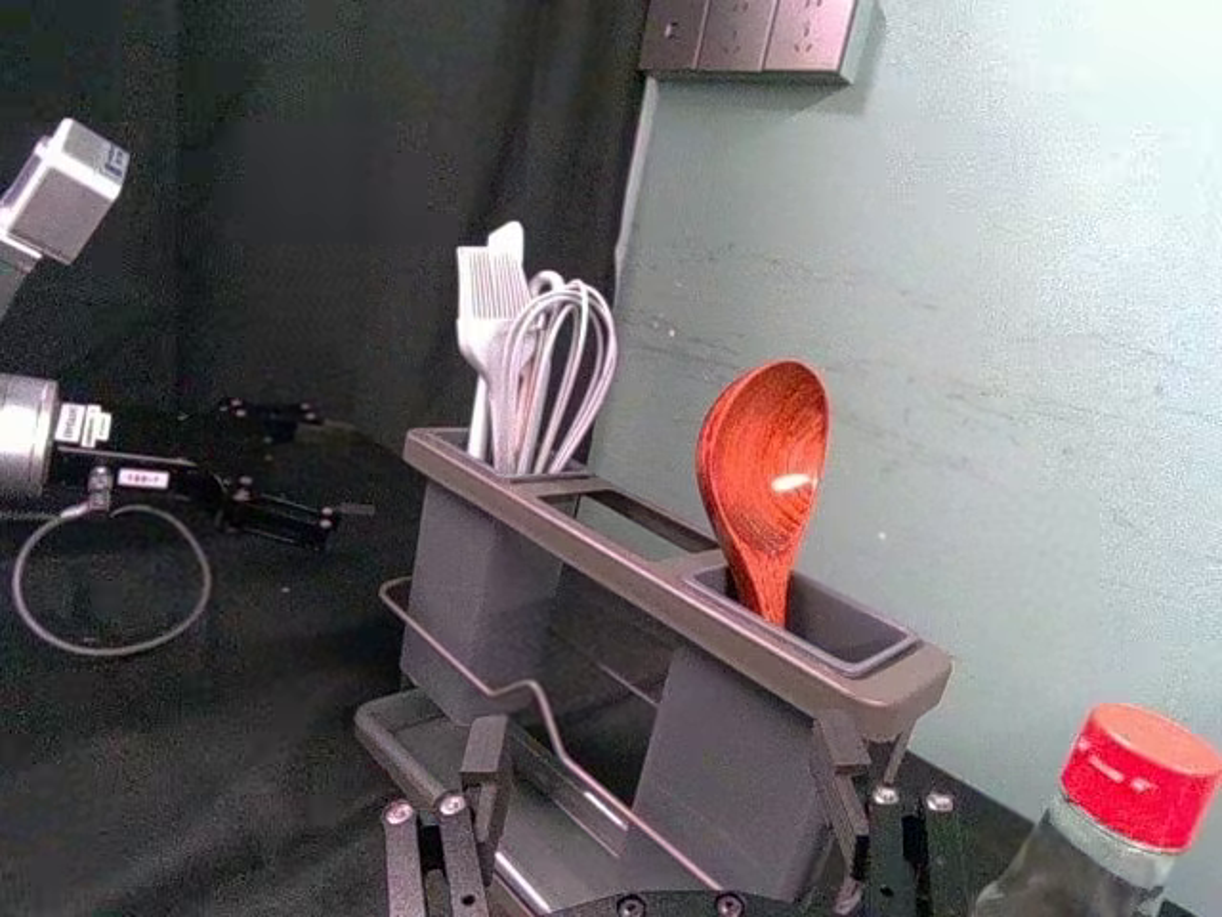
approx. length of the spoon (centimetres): 7.6
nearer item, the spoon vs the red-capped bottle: red-capped bottle
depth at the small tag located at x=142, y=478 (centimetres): 36.4
